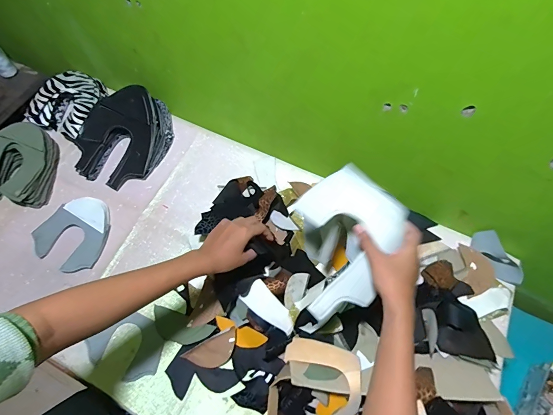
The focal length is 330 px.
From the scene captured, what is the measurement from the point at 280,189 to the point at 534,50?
19.82 inches

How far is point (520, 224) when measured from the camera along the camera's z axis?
0.67m

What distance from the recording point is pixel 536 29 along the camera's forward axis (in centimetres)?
39.5

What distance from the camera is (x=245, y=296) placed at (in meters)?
0.60

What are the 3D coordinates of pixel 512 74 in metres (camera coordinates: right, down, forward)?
(0.301, -0.170, 0.447)

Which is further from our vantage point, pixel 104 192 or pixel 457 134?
pixel 104 192

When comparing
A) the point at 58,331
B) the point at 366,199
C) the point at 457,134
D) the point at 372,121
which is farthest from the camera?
the point at 372,121

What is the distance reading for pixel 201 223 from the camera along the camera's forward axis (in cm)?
66.9

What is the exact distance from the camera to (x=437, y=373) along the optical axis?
546 millimetres

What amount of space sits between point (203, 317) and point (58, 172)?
51.3cm

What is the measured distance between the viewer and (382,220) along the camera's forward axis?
0.47 m

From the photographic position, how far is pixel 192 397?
23.24 inches

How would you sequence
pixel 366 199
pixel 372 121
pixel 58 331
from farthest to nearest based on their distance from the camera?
pixel 372 121 → pixel 366 199 → pixel 58 331

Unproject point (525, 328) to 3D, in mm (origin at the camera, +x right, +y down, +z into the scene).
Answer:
(607, 297, 858)

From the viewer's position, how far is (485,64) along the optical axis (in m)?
0.45

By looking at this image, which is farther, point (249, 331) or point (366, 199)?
point (249, 331)

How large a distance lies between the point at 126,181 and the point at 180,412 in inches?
19.77

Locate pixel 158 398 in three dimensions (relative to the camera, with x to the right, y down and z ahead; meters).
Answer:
(-0.215, 0.345, 0.585)

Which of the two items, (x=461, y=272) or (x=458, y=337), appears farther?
(x=461, y=272)

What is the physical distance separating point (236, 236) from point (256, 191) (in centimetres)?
25.8

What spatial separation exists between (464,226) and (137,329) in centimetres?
71.6

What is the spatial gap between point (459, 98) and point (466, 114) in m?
0.03

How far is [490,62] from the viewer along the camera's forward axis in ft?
1.46
